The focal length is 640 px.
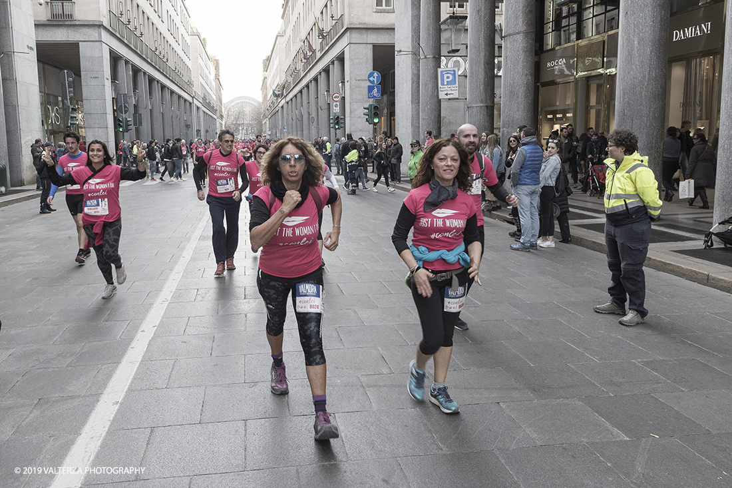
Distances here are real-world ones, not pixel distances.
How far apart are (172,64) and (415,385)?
7142 cm

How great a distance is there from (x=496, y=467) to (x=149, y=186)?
26.1 metres

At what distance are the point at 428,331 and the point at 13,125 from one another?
2442 cm

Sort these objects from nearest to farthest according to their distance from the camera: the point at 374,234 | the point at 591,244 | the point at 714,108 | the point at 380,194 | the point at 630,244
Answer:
1. the point at 630,244
2. the point at 591,244
3. the point at 374,234
4. the point at 714,108
5. the point at 380,194

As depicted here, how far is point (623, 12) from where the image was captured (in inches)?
480

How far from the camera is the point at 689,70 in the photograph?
18.3 meters

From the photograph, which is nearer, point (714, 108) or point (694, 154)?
point (694, 154)

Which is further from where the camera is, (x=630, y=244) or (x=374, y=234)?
(x=374, y=234)

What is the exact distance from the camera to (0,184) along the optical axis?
20859 mm

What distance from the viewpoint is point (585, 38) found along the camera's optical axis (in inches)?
907

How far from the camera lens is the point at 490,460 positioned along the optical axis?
11.1 feet

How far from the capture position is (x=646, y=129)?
12.1m

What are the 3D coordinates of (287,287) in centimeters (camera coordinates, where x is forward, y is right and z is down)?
(392, -48, 26)

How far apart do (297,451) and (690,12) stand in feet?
61.0

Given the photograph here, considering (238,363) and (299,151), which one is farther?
(238,363)

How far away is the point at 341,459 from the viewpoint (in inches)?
133

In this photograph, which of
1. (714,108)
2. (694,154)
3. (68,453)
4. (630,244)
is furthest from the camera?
(714,108)

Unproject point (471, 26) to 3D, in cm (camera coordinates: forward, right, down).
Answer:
(1889, 309, -638)

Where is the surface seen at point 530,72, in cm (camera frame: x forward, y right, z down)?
(1636, 418, -436)

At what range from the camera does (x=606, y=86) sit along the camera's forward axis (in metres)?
21.9

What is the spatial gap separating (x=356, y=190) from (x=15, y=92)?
1316cm

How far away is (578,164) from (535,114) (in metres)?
6.66

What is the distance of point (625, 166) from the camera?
6031 millimetres
